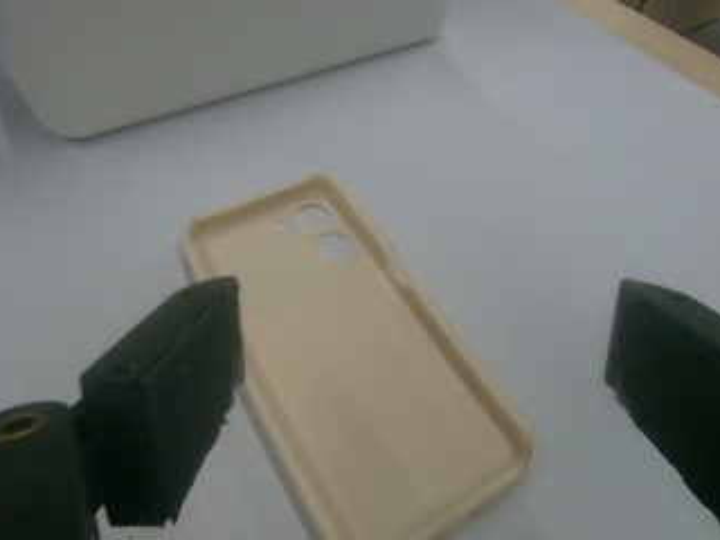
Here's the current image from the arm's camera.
**Please identify which of the spot at pixel (550, 28) and the spot at pixel (421, 187) is nearest the camera.**
That's the spot at pixel (421, 187).

**Range to the spot at pixel (520, 241)?**
241 mm, roughly.

**Identify whichever of the spot at pixel (478, 325) and the spot at pixel (185, 136) lies farther from the camera.**
Looks like the spot at pixel (185, 136).

**If I drew a straight line from the spot at pixel (550, 28) to the spot at pixel (75, 55), how long would it be?**
Roughly 320 mm in a straight line.

**Is the spot at pixel (437, 268) less than 400 mm out from the lens?**
yes

